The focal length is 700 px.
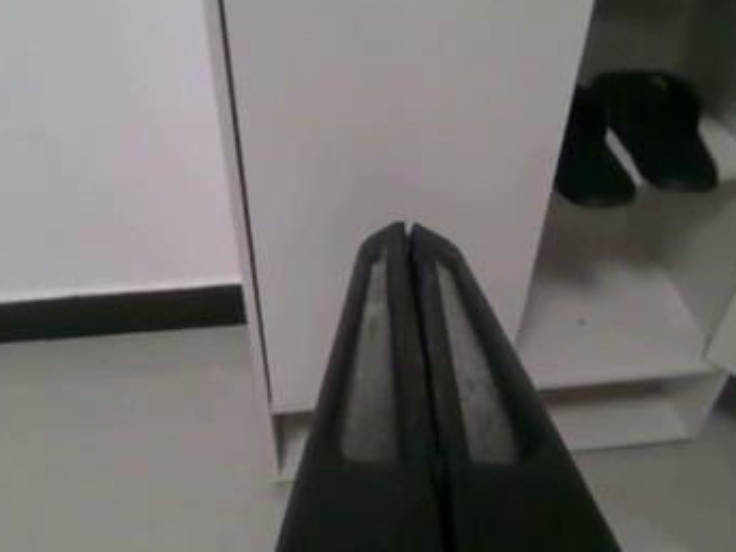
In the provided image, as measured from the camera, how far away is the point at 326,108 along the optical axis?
486mm

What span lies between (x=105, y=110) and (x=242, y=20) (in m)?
0.385

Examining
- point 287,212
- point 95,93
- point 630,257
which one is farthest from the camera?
point 630,257

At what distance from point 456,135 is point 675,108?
0.315 metres

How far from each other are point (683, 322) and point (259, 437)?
1.710 feet

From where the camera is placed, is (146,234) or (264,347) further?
(146,234)

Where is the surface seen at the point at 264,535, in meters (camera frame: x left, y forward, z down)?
(0.115, 0.763, 0.287)

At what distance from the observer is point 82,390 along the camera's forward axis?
2.948ft

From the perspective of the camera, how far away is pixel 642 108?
725 millimetres

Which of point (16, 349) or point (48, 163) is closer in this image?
point (48, 163)

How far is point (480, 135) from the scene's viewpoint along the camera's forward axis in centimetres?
52.6

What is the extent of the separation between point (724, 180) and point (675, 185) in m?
0.079

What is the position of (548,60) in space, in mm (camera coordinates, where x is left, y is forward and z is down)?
(-128, 497, -152)

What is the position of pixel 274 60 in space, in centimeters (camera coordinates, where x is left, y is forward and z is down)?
(6.1, 45.7, -14.1)

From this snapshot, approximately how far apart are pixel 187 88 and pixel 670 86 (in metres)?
0.511

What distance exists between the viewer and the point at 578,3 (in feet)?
1.546

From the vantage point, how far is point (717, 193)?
2.464ft

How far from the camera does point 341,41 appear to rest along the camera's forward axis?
0.457m

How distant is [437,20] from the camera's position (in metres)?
0.461

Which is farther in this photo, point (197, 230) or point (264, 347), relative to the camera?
point (197, 230)

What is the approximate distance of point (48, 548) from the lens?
2.456ft

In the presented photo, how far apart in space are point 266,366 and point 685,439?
55.8cm

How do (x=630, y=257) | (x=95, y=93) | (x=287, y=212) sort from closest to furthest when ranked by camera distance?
(x=287, y=212) < (x=95, y=93) < (x=630, y=257)
